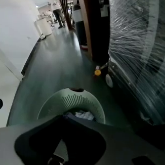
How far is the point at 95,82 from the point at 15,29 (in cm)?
181.6

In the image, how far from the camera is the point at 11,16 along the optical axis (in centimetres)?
77.9

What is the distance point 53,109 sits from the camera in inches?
17.75

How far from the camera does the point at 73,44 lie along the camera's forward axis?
1437 millimetres

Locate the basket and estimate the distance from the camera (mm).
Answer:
[72,101], 521 mm

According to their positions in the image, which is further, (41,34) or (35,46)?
(41,34)

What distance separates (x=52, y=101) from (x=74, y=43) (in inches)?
56.50

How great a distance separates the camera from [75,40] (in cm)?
158.3

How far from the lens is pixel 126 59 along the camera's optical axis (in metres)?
0.386

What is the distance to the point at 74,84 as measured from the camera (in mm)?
809

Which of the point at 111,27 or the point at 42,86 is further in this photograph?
the point at 42,86

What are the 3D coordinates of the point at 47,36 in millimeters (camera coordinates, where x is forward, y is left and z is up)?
(2364, 1259, 1807)

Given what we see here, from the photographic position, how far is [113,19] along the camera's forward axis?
0.328 m

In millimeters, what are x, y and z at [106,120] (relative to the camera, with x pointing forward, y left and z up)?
(564, -199, -294)

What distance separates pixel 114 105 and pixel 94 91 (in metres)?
0.214

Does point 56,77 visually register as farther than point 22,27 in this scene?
No

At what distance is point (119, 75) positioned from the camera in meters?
0.503

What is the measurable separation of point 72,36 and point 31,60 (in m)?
1.237
